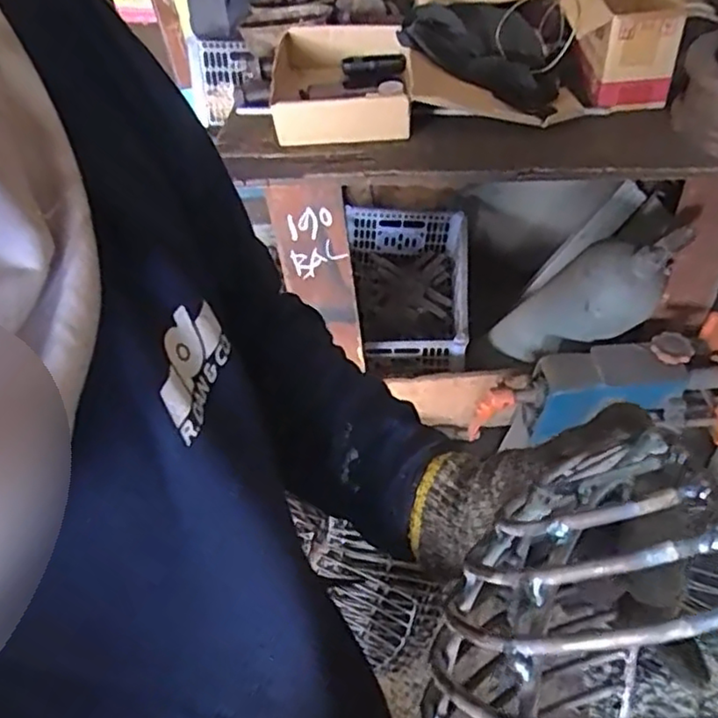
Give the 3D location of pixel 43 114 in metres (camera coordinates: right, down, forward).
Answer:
(-0.095, -0.073, 0.199)

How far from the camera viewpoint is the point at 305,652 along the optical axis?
28.2cm

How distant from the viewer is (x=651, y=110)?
1.02 m

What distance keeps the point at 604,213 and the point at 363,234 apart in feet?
1.97

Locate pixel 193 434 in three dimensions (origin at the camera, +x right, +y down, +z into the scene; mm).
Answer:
(-59, 27, 237)

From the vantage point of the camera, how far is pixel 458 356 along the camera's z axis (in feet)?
4.57

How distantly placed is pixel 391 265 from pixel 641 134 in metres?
0.79

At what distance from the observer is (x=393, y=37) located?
1.11m

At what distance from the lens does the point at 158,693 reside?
0.23m

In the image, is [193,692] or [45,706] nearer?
[45,706]

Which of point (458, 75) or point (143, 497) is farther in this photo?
point (458, 75)

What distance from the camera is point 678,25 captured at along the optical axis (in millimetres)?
915

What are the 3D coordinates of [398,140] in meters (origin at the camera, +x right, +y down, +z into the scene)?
(0.059, -0.333, 1.009)

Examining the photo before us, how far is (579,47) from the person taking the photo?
3.397 ft

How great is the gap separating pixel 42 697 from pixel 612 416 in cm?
23.6

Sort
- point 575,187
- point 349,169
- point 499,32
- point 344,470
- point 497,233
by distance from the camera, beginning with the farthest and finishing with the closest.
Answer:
point 497,233
point 575,187
point 499,32
point 349,169
point 344,470

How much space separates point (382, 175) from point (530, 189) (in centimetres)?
78.1

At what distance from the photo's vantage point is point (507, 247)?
1815mm

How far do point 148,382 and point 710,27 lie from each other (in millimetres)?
1027

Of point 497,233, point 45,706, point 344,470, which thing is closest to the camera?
point 45,706

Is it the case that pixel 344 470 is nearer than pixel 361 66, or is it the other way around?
pixel 344 470

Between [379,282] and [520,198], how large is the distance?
40.9cm

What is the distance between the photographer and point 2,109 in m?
0.19
